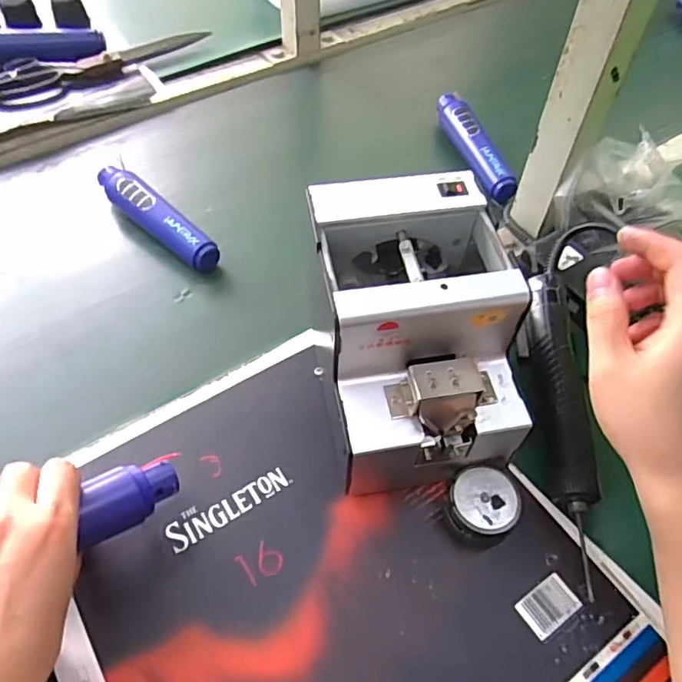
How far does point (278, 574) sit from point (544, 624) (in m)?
0.179

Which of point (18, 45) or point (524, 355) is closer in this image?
point (524, 355)

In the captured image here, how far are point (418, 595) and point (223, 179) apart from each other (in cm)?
50.3

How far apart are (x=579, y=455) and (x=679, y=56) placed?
2.414 ft

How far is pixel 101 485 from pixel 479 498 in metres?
0.251

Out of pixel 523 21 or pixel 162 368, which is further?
pixel 523 21

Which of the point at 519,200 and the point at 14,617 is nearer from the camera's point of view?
the point at 14,617

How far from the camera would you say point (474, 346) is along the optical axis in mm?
393

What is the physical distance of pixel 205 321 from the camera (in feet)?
1.746

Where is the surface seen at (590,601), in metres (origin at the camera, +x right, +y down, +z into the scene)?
(0.165, 0.173, 0.376)

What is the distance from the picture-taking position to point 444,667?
35.6cm

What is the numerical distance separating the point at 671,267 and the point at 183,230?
411 mm

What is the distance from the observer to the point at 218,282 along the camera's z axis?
1.849 feet

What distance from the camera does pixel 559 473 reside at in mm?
414

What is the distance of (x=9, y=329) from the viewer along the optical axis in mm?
514

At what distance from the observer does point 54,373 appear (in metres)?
0.486

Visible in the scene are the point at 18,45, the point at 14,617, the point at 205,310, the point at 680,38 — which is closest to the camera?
the point at 14,617

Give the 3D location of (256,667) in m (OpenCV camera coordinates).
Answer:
(-0.053, 0.204, 0.355)

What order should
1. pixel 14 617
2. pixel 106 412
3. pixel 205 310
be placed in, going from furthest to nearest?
pixel 205 310, pixel 106 412, pixel 14 617

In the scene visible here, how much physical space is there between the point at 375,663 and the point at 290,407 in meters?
0.194

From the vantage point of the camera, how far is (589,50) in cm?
43.0

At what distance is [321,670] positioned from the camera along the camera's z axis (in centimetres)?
35.4

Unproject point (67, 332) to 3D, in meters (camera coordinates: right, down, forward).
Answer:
(-0.246, -0.007, 0.511)
